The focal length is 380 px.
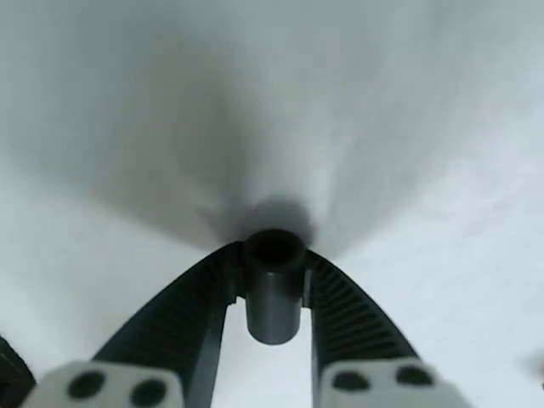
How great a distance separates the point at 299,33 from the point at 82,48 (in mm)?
57

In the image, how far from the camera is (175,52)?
10.0 cm

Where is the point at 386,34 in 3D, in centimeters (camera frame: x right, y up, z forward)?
(2.8, 3.9, 9.3)

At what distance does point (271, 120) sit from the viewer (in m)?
0.11

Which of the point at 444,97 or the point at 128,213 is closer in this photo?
the point at 444,97

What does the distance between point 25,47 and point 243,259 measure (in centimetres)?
8.5

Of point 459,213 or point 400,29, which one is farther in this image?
point 459,213

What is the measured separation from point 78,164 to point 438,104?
0.11 m

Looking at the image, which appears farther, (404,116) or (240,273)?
(240,273)

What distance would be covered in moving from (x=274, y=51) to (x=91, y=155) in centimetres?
6.6

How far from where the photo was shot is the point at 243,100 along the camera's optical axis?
4.17 inches

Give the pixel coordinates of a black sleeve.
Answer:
(274, 290)

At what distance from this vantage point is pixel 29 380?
0.652 ft

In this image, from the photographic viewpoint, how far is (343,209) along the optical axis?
0.405ft

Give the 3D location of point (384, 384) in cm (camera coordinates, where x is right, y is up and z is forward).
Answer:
(2.2, -3.5, 7.3)

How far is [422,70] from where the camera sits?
0.318 ft

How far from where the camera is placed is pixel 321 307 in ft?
0.33

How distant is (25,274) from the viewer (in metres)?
0.16
